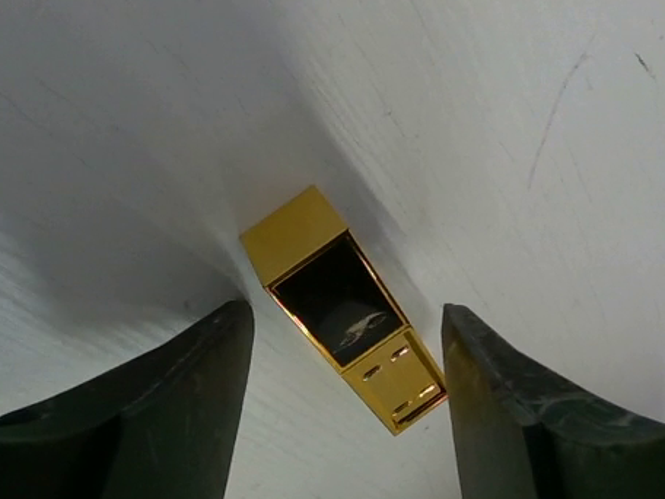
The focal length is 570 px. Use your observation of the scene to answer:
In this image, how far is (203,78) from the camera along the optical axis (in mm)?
119

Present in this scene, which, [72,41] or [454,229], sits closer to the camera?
[72,41]

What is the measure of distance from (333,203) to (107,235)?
0.05 metres

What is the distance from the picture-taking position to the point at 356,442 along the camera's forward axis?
201 mm

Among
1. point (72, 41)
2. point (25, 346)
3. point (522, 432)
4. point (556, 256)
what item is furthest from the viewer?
point (556, 256)

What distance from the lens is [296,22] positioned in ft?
0.39

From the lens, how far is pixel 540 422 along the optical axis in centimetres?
6.8

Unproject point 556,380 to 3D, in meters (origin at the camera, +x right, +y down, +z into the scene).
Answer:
(0.036, 0.021, 0.091)

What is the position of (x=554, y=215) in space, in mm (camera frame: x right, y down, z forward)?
(71, -11, 179)

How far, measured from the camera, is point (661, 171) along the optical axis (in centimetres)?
18.7

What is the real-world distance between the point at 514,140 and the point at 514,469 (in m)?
0.11

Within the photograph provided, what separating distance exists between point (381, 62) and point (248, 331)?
7.0 centimetres

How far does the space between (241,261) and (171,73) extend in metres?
0.05

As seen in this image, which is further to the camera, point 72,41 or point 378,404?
point 378,404

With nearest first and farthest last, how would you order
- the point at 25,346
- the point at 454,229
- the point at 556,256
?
the point at 25,346 → the point at 454,229 → the point at 556,256

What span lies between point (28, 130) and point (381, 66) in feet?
0.24

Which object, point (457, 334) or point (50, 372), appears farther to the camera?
point (50, 372)

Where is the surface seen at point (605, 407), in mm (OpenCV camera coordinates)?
(38, 22, 76)

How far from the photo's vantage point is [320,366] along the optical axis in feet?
0.57

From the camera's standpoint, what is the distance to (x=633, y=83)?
162 millimetres

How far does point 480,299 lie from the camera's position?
0.19m

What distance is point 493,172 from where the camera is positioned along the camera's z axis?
0.16m

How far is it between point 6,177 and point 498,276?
0.14m
